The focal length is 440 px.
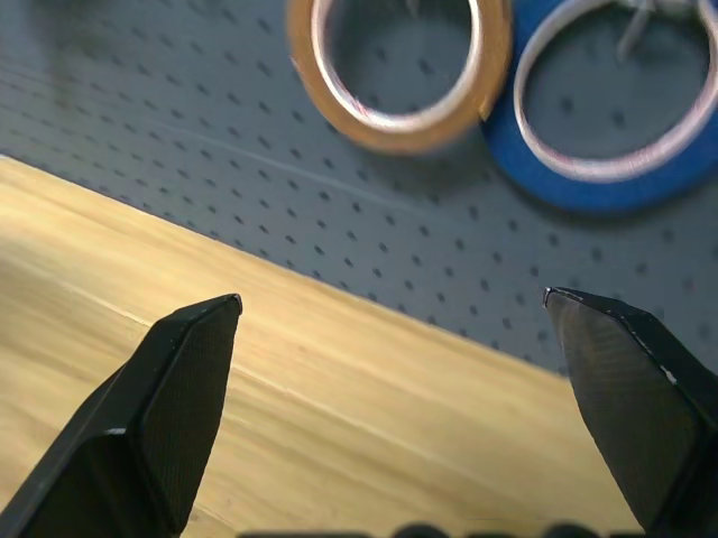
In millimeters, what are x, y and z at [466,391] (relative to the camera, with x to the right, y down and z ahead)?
(72, 77, 283)

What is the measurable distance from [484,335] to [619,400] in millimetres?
227

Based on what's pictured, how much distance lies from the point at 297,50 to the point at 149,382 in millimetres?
185

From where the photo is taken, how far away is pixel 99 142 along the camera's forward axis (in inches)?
13.30

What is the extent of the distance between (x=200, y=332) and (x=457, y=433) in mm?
219

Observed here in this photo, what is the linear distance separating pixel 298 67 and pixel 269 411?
18.8cm

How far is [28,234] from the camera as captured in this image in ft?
1.116

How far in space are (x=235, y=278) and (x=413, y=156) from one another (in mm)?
167

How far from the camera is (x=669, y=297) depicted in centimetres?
22.9

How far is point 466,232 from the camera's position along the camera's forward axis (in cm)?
25.5

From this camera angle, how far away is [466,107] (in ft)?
0.617

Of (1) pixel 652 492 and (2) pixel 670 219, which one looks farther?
(2) pixel 670 219

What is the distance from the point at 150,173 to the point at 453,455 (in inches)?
11.42

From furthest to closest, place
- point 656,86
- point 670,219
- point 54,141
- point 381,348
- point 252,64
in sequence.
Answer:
point 54,141 → point 381,348 → point 252,64 → point 670,219 → point 656,86

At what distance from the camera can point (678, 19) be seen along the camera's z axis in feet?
0.519

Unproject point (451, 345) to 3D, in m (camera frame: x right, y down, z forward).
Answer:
(0.068, 0.052, 0.309)

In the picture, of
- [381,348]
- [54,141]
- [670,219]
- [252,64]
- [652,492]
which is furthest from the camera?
[54,141]

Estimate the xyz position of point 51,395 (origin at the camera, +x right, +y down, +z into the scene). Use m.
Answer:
(-0.173, 0.071, 0.250)

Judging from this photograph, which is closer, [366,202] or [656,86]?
[656,86]

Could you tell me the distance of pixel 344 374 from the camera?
0.282 meters

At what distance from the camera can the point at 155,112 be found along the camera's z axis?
0.970 ft

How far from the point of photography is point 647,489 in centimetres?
7.0

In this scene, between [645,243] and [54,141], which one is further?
[54,141]
